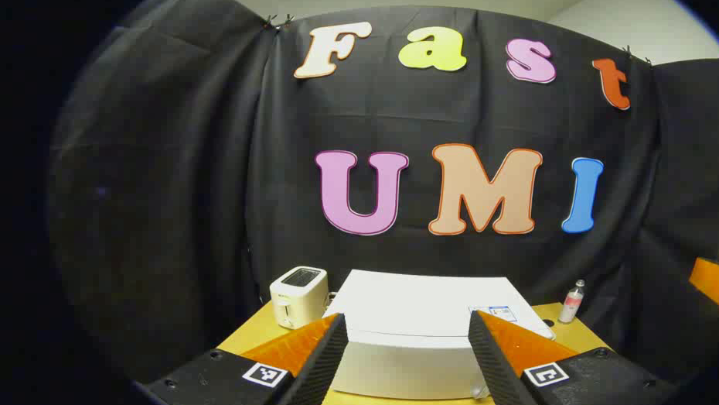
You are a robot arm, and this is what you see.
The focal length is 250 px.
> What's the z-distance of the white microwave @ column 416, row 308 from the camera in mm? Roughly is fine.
~410 millimeters
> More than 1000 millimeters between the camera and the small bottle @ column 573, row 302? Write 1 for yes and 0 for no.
0
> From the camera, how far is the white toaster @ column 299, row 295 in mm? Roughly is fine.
~612 millimeters
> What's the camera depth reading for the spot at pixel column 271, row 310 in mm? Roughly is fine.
~719 millimeters
